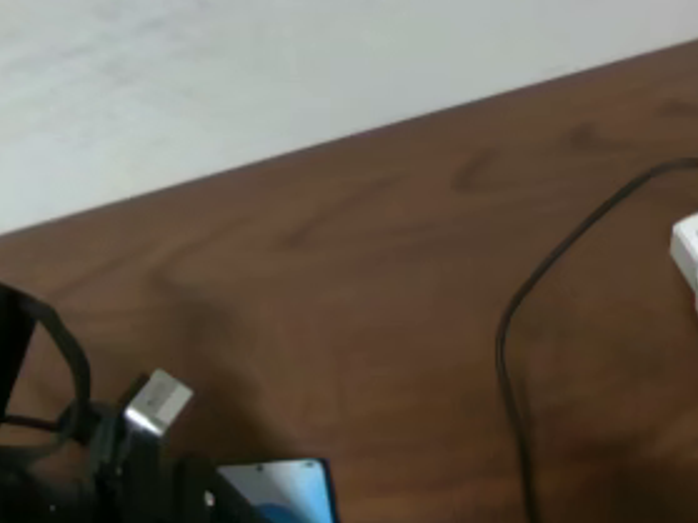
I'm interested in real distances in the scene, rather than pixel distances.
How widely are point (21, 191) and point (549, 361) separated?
444mm

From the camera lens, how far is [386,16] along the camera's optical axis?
61.1 cm

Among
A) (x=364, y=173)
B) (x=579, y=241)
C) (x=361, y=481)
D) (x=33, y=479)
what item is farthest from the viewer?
(x=364, y=173)

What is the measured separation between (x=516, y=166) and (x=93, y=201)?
13.74 inches

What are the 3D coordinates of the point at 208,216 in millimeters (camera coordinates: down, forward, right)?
(-37, 665, -113)

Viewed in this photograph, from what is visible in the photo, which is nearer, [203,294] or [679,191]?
[679,191]

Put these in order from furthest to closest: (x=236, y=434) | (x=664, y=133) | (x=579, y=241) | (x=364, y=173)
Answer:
(x=364, y=173) → (x=664, y=133) → (x=579, y=241) → (x=236, y=434)

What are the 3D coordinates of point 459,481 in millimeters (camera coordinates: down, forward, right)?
(122, 448, 61)

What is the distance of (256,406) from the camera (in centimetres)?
52.1

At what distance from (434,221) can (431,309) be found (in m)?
0.083

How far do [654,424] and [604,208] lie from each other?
0.561 feet

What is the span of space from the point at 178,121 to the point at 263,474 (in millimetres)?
301

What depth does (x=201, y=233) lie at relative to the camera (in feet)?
2.141

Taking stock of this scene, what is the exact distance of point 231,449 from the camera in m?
0.503

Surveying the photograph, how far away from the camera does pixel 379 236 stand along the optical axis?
59.9 centimetres

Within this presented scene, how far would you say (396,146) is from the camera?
0.666m

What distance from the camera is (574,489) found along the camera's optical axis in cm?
42.7

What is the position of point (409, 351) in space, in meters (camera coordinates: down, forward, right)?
(0.058, 0.520, 0.039)

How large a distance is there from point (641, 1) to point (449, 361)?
340mm

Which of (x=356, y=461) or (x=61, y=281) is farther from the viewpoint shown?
(x=61, y=281)

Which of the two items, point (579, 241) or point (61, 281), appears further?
point (61, 281)

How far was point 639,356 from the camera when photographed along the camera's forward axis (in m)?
0.473

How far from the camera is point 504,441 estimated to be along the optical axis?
457 millimetres
